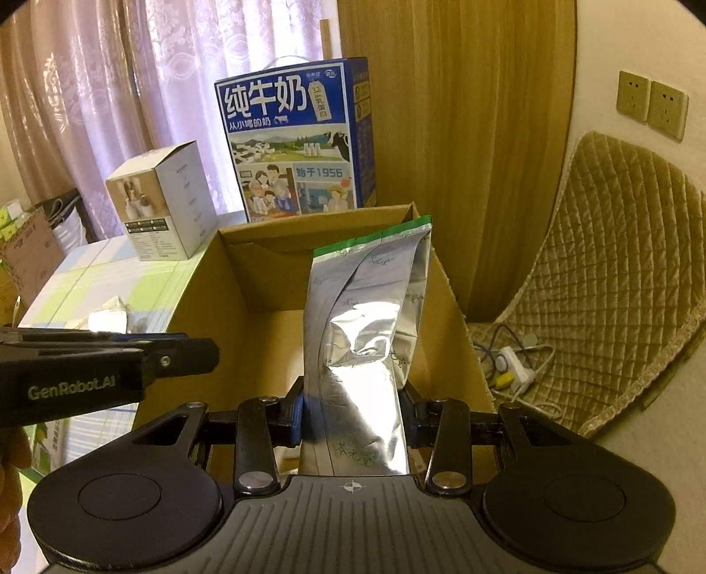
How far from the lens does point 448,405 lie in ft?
0.295

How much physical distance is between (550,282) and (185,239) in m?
0.693

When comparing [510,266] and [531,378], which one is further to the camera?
[510,266]

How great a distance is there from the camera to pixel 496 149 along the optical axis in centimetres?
54.9

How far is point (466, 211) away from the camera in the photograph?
2.108ft

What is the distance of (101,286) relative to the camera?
477mm

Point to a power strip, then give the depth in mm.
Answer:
(512, 362), 607 mm

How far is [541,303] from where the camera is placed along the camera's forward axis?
638 mm

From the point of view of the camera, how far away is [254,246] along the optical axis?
12.50 inches

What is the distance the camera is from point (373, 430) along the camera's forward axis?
0.355 feet

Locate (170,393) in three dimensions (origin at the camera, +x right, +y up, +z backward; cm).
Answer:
(-12.6, -6.0, -20.1)

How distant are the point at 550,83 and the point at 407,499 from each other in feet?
2.366

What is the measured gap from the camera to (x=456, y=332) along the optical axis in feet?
0.669

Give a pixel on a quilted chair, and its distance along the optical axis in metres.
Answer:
(618, 274), 0.407 metres

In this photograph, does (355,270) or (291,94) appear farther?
(291,94)

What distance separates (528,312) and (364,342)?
686 mm

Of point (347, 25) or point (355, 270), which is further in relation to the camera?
point (347, 25)

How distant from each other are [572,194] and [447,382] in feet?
1.669

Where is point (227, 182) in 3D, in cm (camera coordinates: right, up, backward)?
(-48.7, 48.7, -117.3)
